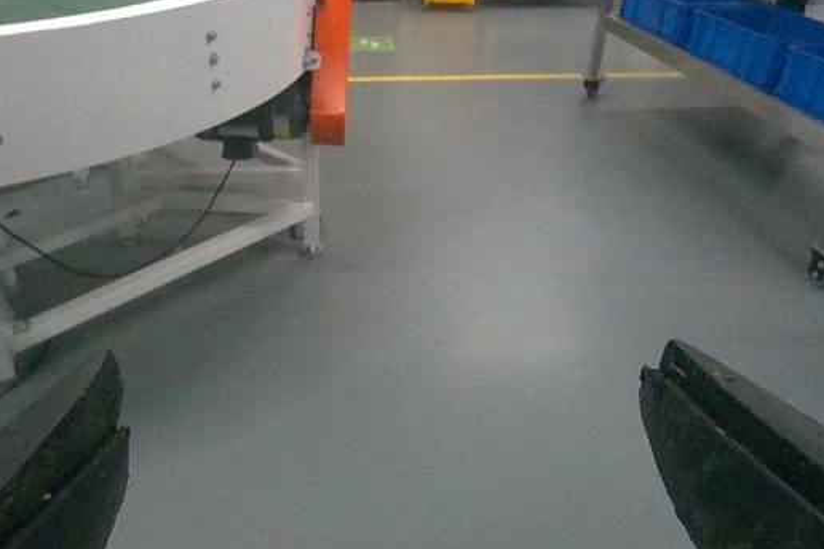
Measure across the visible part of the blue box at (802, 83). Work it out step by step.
Actual size ≈ 18.2 cm
Edge pixels: (802, 48), (802, 110)
Size in pixels = 110 - 48 = 62 px
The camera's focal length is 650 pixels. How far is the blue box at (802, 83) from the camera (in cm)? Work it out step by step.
Depth = focal length × actual size / size in pixels = 650 × 18.2 / 62 = 190.8 cm
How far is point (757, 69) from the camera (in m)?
2.058
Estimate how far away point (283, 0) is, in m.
1.315
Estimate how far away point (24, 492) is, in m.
0.074
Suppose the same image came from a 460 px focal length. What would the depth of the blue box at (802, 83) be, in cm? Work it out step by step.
Depth = focal length × actual size / size in pixels = 460 × 18.2 / 62 = 135.0 cm
